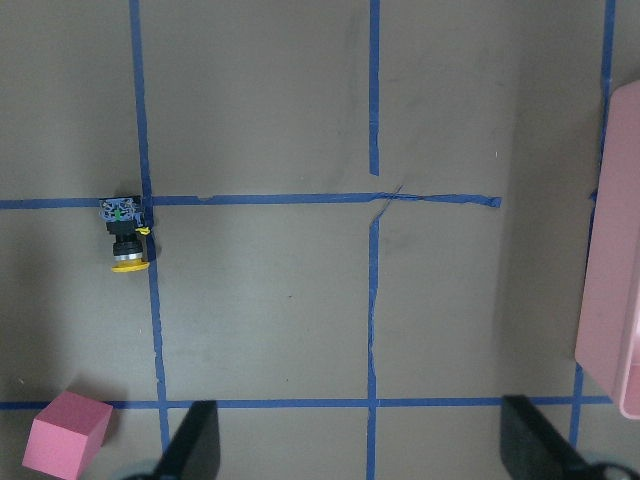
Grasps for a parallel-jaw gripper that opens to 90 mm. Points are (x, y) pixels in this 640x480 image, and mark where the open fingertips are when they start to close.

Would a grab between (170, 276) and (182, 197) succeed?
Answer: No

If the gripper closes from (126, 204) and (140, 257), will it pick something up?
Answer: No

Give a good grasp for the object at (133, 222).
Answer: [[107, 235], [160, 227]]

